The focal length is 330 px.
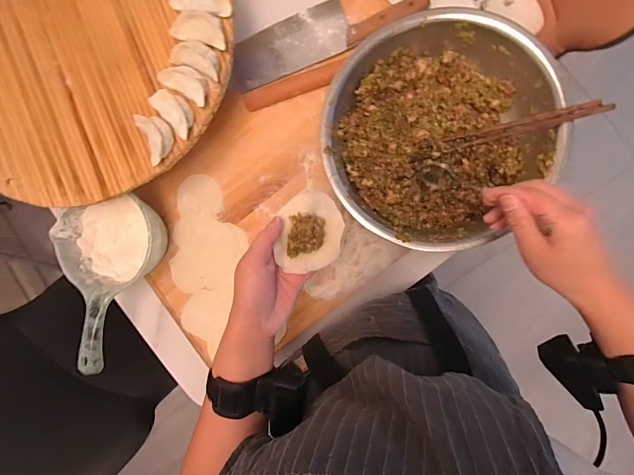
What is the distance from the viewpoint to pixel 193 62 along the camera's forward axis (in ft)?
1.298

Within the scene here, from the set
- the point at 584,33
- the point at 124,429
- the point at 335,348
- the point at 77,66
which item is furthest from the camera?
the point at 124,429

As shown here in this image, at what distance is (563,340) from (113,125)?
0.572 metres

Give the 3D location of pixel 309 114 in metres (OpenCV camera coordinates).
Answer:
(-0.011, -0.190, 0.510)

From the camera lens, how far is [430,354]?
1.168 feet

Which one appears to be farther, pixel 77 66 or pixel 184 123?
pixel 77 66

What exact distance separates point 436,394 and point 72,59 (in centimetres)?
56.9

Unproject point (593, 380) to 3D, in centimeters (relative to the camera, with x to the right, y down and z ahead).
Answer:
(25.9, 13.4, 30.9)

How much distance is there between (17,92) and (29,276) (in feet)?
3.787

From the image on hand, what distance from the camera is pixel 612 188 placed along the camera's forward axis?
1.134 m

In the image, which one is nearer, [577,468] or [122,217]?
[577,468]

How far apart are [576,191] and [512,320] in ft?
1.687

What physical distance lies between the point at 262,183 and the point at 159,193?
0.176 meters

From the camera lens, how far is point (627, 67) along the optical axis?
1107 millimetres

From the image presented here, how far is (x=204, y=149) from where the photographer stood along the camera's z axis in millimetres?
542

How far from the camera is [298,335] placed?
0.524 m

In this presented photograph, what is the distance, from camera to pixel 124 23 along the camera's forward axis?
0.421 meters

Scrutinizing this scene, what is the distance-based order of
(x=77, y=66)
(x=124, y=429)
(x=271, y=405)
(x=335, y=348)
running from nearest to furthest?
(x=271, y=405), (x=335, y=348), (x=77, y=66), (x=124, y=429)

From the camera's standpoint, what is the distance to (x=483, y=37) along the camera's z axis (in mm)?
419

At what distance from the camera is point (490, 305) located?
4.130 feet

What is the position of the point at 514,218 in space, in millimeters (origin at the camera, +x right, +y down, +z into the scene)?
(183, -17, 306)

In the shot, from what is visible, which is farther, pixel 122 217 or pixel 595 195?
pixel 595 195

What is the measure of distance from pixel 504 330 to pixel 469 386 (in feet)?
3.748
